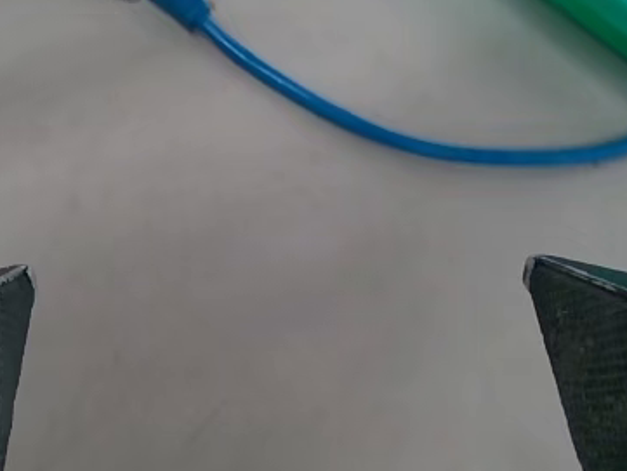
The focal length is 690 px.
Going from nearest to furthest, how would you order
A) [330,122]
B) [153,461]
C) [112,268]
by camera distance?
[153,461]
[112,268]
[330,122]

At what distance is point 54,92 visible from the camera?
17.9cm

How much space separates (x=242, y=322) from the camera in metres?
0.155

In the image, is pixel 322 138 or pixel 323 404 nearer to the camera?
pixel 323 404

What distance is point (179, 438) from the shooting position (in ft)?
0.428

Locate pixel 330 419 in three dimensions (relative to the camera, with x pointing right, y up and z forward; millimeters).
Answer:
(3, -37, 141)

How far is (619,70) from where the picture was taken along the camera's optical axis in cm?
24.0

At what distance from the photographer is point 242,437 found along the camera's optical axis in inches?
5.31

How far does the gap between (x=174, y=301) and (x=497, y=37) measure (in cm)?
14.6

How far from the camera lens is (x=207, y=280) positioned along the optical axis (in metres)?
0.161

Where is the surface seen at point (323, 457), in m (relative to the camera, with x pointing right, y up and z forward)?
(0.002, -0.043, 0.134)

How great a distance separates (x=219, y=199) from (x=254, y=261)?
20 millimetres

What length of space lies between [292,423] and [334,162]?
77 mm

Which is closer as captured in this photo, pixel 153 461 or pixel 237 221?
pixel 153 461

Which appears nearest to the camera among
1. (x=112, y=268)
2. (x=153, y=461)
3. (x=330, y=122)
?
(x=153, y=461)

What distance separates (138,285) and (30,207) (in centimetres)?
3.4

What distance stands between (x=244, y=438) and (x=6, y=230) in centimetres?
7.4

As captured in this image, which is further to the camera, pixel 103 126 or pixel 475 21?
pixel 475 21

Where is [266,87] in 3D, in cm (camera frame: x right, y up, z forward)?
(-1.4, 4.3, 19.9)

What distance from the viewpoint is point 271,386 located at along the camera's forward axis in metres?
0.145

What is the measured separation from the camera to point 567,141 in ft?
0.708

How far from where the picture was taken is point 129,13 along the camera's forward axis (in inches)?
7.94

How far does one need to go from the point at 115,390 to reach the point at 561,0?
19.8 centimetres
